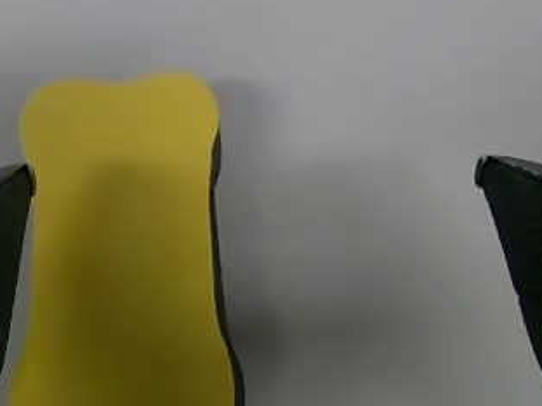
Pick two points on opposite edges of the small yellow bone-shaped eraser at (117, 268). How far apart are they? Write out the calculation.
Real size ≈ 3.0 cm
Edge pixels: (32, 274), (217, 261)
Size in pixels = √((217 - 32)² + (274 - 261)²) = 185 px
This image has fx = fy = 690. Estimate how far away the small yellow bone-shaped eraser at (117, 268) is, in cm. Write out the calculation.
Depth = focal length × real size / size in pixels = 690 × 3.0 / 185 = 11.2 cm
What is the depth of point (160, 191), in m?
0.115
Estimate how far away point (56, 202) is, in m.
0.115
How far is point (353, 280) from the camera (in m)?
0.121
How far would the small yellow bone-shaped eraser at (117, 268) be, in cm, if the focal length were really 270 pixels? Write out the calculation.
Depth = focal length × real size / size in pixels = 270 × 3.0 / 185 = 4.4 cm
